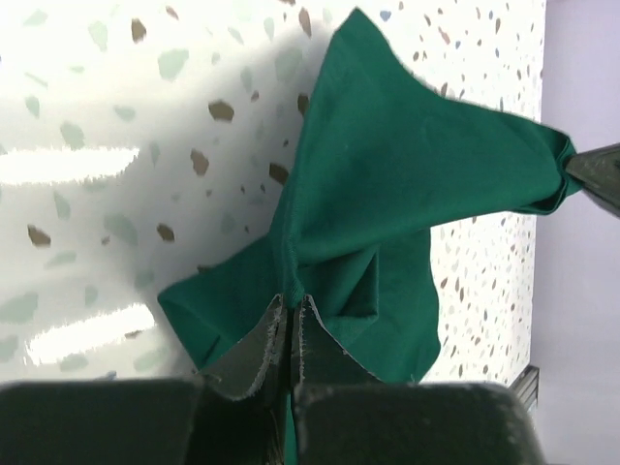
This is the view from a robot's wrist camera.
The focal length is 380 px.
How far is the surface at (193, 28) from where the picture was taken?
Approximately 23.4 cm.
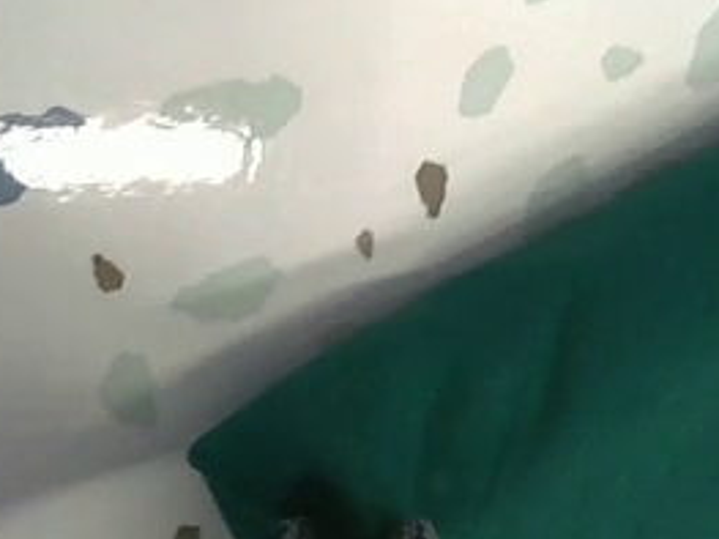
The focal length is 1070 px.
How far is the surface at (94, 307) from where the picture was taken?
Approximately 14.3 cm.
